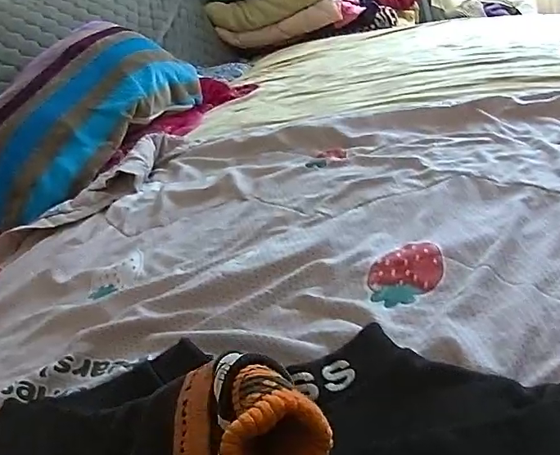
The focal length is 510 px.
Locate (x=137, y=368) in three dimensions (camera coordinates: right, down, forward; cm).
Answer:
(-9.8, 9.5, 32.5)

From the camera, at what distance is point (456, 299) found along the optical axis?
324 mm

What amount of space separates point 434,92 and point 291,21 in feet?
3.740

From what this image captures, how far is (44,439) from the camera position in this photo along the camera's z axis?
0.279 m

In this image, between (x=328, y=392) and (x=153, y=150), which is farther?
(x=153, y=150)

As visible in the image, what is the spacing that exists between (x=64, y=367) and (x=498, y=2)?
237.4cm

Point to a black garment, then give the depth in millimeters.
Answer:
(473, 434), 210 millimeters

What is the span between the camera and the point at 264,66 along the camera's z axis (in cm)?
148.3

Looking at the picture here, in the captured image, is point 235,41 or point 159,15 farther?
point 235,41

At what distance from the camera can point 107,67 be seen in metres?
0.922

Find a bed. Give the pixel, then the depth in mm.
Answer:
(553,206), 384 mm

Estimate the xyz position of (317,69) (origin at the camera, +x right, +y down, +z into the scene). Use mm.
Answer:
(94, -401, 1221)

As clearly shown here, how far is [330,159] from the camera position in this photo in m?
0.588

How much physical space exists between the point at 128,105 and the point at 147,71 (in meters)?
0.124

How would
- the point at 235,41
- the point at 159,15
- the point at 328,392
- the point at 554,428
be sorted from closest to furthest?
1. the point at 554,428
2. the point at 328,392
3. the point at 159,15
4. the point at 235,41

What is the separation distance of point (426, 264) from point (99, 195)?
53.0 cm

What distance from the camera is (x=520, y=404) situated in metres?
0.223

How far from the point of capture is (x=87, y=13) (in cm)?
129.8

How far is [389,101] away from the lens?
78.9 cm
